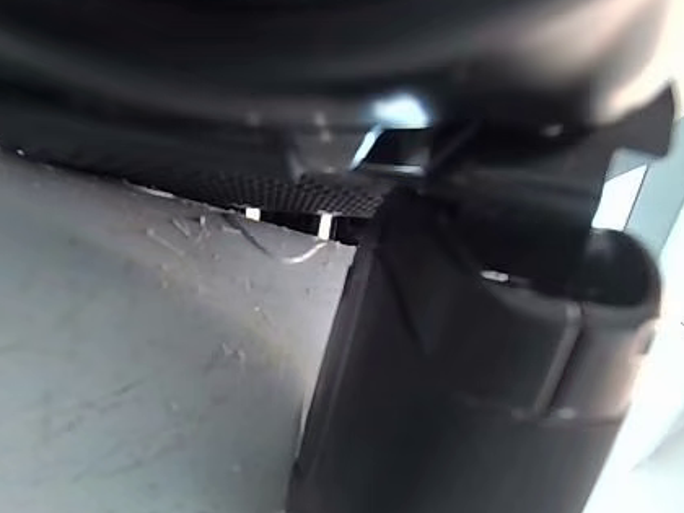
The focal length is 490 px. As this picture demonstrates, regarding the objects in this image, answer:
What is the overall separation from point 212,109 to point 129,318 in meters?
0.038

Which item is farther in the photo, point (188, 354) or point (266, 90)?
point (188, 354)

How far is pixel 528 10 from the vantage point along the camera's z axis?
4.6 centimetres

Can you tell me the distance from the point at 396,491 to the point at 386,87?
0.044 metres

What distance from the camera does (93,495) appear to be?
0.067m

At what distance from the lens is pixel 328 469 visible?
63 millimetres

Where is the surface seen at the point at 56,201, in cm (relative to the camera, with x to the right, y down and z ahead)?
(-4.3, -0.8, 7.3)

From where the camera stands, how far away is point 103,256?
7.4cm

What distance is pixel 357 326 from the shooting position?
2.37 inches

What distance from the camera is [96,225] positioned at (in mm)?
74

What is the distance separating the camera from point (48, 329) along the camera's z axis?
68mm

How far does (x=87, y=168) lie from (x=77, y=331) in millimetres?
25

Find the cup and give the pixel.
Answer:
(35, 401)

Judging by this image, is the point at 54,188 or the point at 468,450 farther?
the point at 54,188

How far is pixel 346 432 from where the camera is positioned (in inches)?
2.38

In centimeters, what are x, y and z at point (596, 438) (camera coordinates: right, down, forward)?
(2.7, 2.0, 5.3)

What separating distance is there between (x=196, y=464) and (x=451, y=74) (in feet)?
0.214
